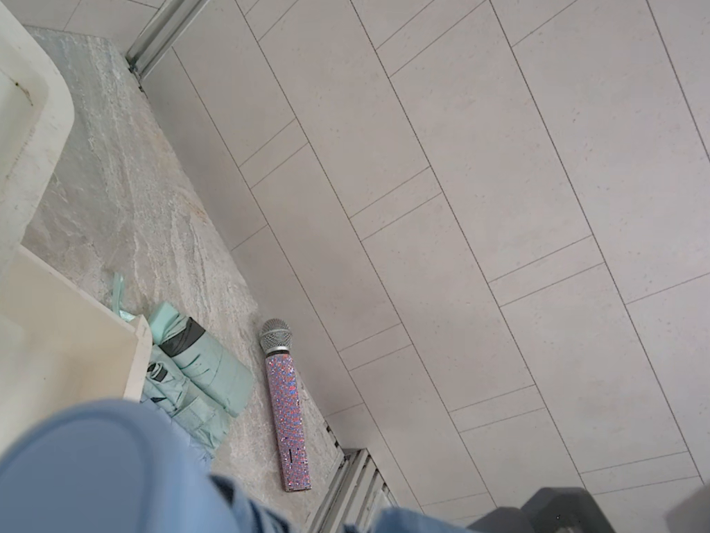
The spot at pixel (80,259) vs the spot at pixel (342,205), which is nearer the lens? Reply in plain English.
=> The spot at pixel (80,259) is closer.
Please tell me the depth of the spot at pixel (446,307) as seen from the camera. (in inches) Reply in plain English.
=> It's 28.9 in away.
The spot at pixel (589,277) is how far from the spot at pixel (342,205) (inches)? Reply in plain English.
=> ~13.4 in
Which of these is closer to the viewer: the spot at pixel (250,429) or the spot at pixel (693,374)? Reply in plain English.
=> The spot at pixel (250,429) is nearer.
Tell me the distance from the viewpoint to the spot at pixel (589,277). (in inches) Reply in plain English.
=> The camera is 26.9 in from the spot at pixel (589,277).
